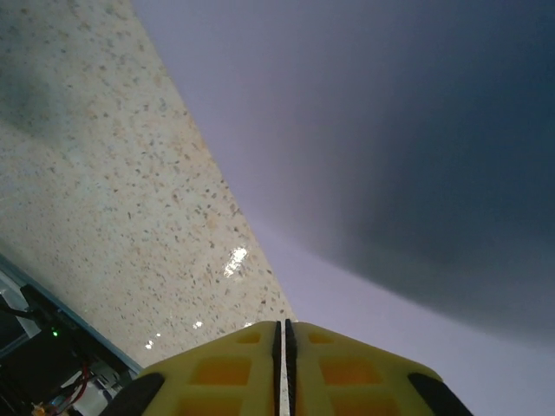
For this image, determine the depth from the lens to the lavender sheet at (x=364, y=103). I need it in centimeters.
8.0 centimeters or so.
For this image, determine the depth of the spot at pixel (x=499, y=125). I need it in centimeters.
6.7 centimeters or so.
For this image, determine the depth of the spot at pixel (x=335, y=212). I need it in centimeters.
10.0 centimeters or so.
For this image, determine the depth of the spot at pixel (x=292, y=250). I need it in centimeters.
11.9 centimeters or so.
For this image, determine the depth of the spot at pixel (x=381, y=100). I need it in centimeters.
7.8 centimeters or so.
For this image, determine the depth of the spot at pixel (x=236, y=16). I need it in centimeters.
8.8 centimeters or so.
